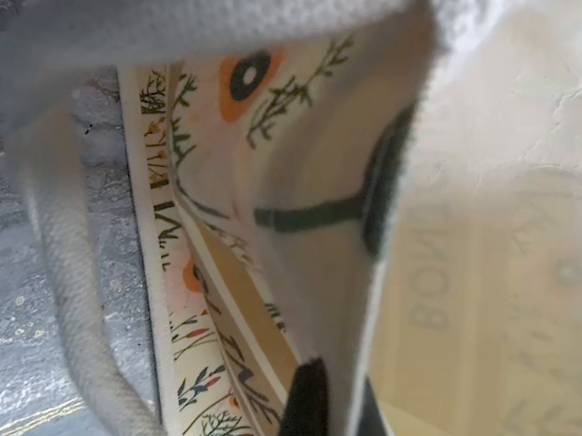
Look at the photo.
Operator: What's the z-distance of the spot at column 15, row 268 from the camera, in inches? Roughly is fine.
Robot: about 11 in
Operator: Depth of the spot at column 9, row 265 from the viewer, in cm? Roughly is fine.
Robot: about 28 cm
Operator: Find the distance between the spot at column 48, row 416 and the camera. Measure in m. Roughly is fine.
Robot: about 0.30 m
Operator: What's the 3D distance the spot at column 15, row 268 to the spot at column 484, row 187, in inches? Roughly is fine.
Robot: about 10 in
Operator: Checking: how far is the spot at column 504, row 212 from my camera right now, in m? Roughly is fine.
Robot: about 0.26 m
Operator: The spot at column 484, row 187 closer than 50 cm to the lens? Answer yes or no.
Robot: yes
